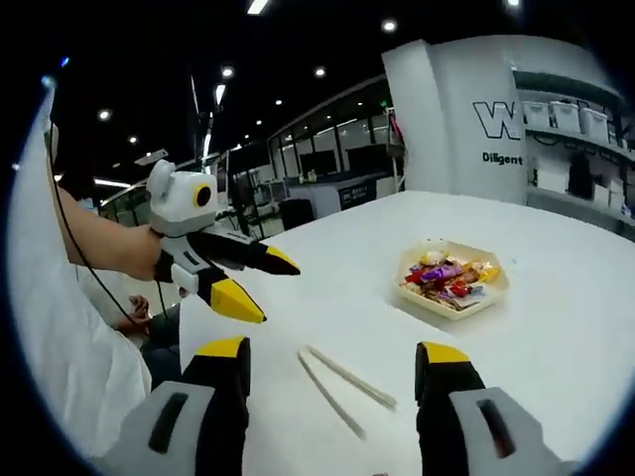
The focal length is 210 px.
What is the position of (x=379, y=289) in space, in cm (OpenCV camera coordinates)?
(8.8, 7.3, 35.7)

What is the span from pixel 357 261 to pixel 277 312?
0.214 meters

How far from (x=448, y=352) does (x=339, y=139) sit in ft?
14.815

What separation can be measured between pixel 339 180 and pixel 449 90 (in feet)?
6.137

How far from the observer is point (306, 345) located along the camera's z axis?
26.6 cm

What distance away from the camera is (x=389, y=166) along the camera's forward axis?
267.1 cm

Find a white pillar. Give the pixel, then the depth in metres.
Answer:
(466, 119), 1.730 metres

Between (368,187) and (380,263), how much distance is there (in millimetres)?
2190

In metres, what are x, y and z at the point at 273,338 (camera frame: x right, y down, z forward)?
(-0.084, 0.137, 0.286)

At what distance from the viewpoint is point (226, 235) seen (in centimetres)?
22.3

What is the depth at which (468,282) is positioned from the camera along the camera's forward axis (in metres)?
0.291

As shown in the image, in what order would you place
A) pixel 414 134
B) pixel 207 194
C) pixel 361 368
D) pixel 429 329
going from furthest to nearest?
1. pixel 414 134
2. pixel 429 329
3. pixel 361 368
4. pixel 207 194

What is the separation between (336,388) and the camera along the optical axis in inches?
7.72

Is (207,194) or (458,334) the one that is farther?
(458,334)

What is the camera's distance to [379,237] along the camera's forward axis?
22.52 inches

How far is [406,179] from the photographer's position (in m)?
2.501

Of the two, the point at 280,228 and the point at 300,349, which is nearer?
the point at 300,349

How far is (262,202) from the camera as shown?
4563mm
